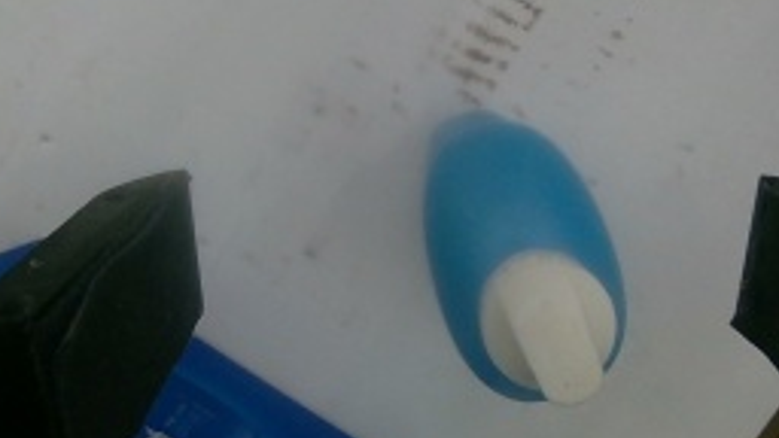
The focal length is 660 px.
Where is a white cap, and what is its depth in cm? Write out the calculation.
Pixel: (546, 302)
Opposite edges: (480, 304), (611, 344)
Apparent size = sqrt((611 - 480)**2 + (344 - 304)**2) = 137 px
True size ~ 3.3 cm
Depth = focal length * true size / apparent size = 660 * 3.3 / 137 = 15.9 cm
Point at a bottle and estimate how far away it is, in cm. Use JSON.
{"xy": [524, 269], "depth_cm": 16.5}
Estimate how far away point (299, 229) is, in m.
0.353
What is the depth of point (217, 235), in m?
0.355
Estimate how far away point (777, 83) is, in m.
0.338
